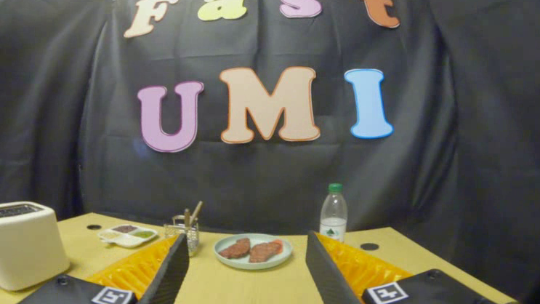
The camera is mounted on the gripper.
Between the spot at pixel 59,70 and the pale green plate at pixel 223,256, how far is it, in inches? ~42.2 inches
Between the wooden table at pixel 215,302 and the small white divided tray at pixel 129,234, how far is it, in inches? ~16.5 inches
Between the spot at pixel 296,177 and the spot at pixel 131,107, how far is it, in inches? ~31.2 inches
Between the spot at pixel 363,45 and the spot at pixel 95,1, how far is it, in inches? ~55.9 inches
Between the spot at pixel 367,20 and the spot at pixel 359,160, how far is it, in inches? ~29.3 inches
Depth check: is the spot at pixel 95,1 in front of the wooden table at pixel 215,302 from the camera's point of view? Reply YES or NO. NO
